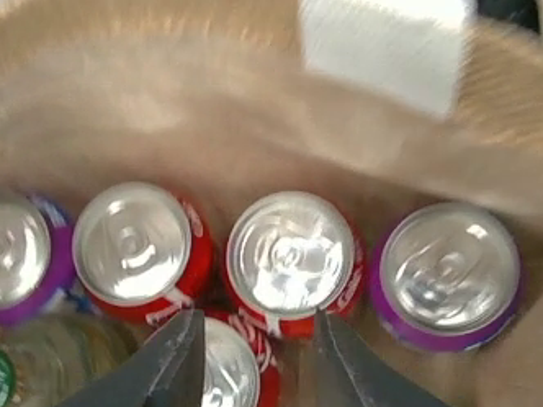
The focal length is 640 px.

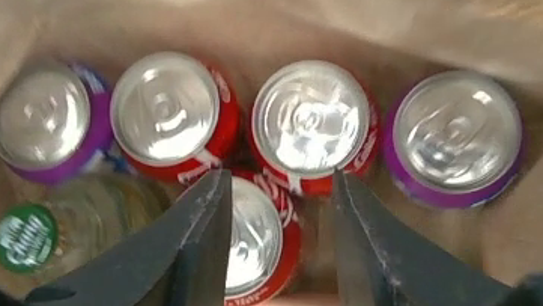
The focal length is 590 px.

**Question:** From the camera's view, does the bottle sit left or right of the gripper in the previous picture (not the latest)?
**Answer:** left

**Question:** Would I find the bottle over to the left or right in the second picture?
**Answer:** left

